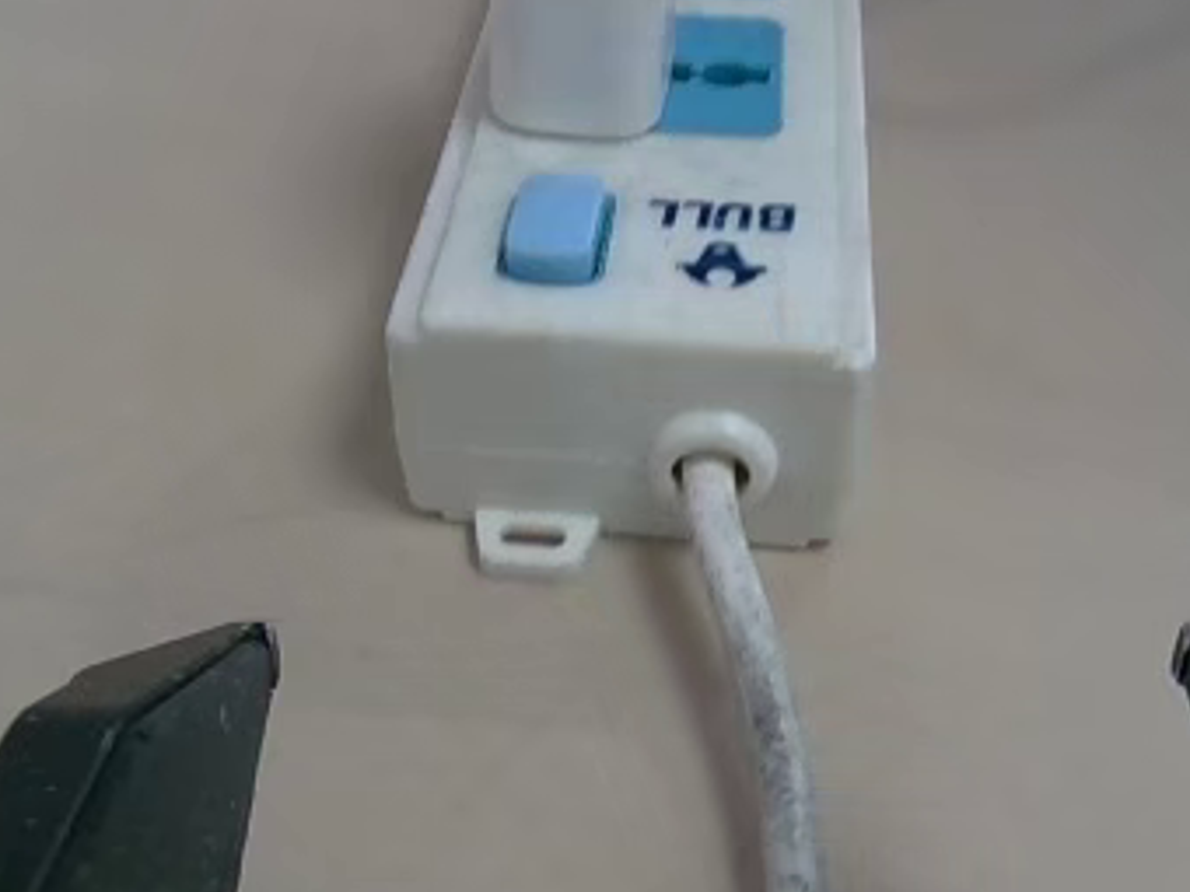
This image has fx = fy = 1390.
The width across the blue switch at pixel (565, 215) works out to 12 mm.
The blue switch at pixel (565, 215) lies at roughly 163 mm from the camera.
